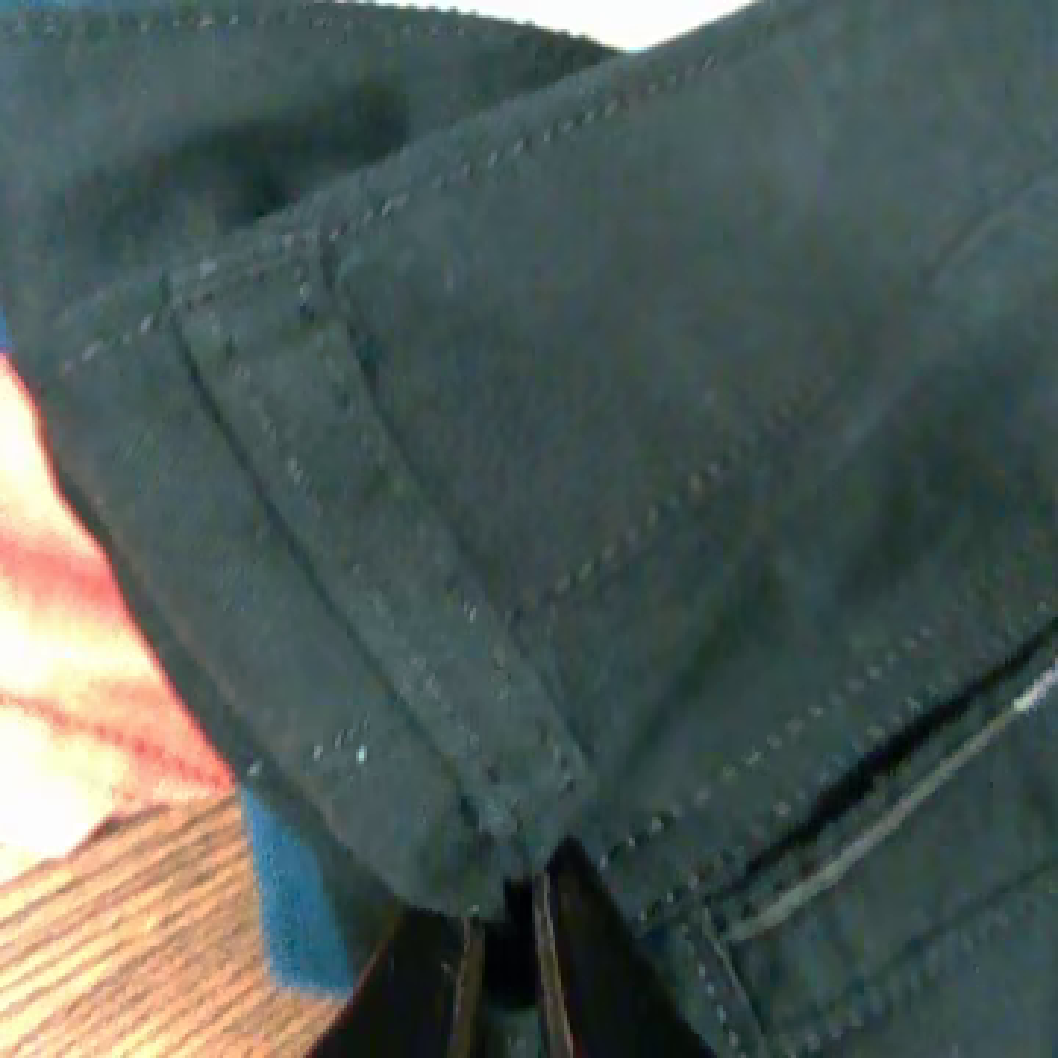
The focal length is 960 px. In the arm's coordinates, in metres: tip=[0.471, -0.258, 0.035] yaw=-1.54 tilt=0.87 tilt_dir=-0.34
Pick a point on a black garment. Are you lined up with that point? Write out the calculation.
Black garment: pixel (759, 439)
Where the gripper would land if it went straight down: (446, 879)
Offset right in the picture ≈ 0.047 m
Offset up in the picture ≈ 0.066 m
Picture right, in the arm's axes = (cos(yaw), sin(yaw)) = (cos(-1.54), sin(-1.54)) = (0.031, -1.000)
Picture up, in the arm's axes = (-sin(yaw), cos(yaw)) = (1.000, 0.031)
Move = offset right × picture right + offset up × picture up = 0.047 × (0.031, -1.000) + 0.066 × (1.000, 0.031) = (0.067, -0.045) m
Goal = tip + move = (0.471, -0.258) + (0.067, -0.045) = (0.538, -0.303) m
Distance to move = √(0.067² + (-0.045)²) = 0.081 m
Lined up (within 0.02 m)? 0.081 ≥ 0.02, so no
